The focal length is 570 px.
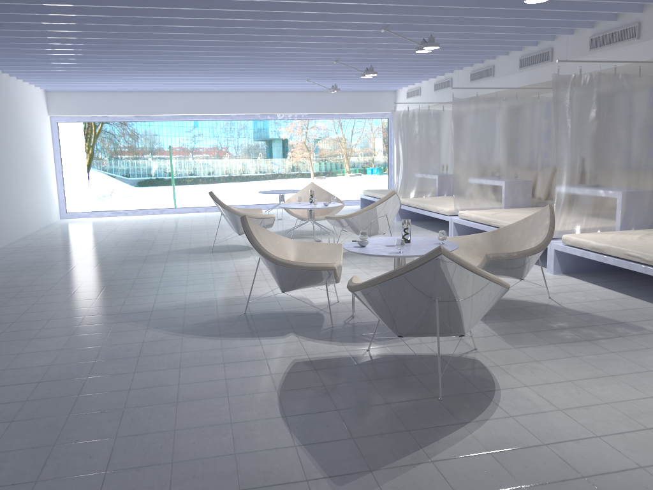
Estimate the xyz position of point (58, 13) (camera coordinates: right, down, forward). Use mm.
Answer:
(-2358, -2033, 4973)

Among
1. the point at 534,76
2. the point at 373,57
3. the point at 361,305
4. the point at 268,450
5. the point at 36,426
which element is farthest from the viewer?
the point at 373,57

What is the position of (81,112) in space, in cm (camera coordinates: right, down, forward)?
(-473, -255, 1092)

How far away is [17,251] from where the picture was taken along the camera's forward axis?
752 cm

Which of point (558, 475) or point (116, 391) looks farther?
point (116, 391)

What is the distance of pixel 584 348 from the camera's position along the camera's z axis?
135 inches

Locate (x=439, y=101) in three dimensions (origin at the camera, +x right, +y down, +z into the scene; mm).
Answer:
(2016, -2550, 10074)

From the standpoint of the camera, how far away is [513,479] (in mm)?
2095

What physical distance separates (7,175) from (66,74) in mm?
1831

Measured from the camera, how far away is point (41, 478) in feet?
7.14

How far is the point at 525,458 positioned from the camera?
2.23m

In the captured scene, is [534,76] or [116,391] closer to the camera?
[116,391]

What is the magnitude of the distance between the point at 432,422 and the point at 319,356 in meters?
1.00

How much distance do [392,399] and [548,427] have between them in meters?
0.72

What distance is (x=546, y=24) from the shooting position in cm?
600

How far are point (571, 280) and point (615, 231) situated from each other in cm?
71

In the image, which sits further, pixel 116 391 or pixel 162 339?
pixel 162 339

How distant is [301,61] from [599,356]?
5.95 m

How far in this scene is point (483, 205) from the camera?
301 inches

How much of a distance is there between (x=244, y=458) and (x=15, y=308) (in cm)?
326

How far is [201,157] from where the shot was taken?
1326 centimetres

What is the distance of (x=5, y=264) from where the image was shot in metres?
6.59

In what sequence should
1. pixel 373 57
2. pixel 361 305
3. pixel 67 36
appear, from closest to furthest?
pixel 361 305 < pixel 67 36 < pixel 373 57
